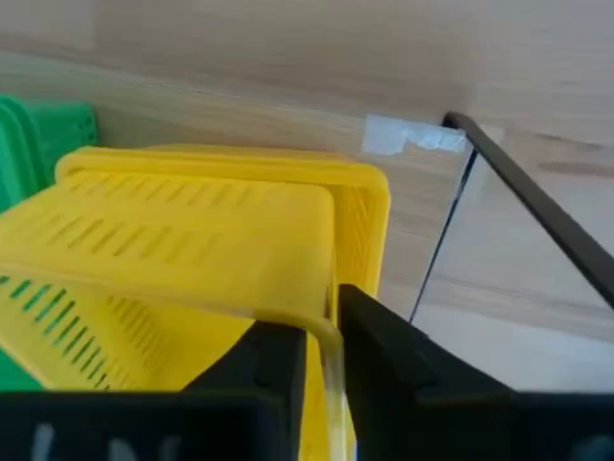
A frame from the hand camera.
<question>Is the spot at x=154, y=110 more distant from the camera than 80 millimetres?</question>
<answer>Yes.</answer>
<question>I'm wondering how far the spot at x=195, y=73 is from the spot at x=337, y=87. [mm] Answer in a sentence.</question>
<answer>My estimate is 75 millimetres.</answer>
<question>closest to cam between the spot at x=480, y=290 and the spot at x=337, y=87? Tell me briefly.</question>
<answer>the spot at x=337, y=87</answer>
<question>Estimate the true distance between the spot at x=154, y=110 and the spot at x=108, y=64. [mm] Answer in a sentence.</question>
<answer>My estimate is 52 millimetres.</answer>
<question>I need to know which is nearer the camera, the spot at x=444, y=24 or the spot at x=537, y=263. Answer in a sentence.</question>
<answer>The spot at x=444, y=24 is nearer.</answer>
